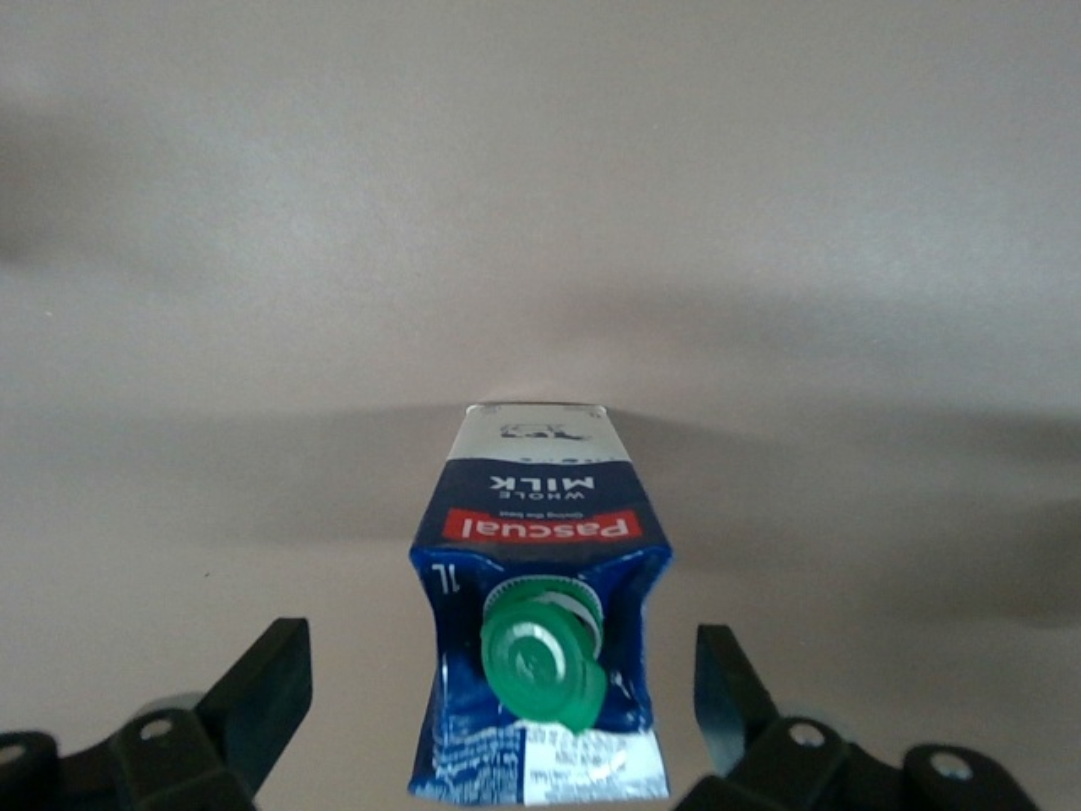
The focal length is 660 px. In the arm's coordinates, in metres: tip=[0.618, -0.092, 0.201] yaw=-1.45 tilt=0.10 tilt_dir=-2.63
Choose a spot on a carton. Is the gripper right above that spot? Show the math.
Carton: at (537, 661)
Going straight down, the gripper lands at: (504, 660)
Error right in the image ≈ 0.008 m
Error up in the image ≈ 0.005 m
Image right, in the arm's axes = (cos(yaw), sin(yaw)) = (cos(-1.45), sin(-1.45)) = (0.121, -0.993)
Image up, in the arm's axes = (-sin(yaw), cos(yaw)) = (0.993, 0.121)
Move = error right × image right + error up × image up = 0.008 × (0.121, -0.993) + 0.005 × (0.993, 0.121) = (0.006, -0.007) m
Target = tip + move = (0.618, -0.092) + (0.006, -0.007) = (0.624, -0.099) m
Distance to move = √(0.006² + (-0.007)²) = 0.009 m
Lined up (within 0.02 m)? 0.009 < 0.02, so yes
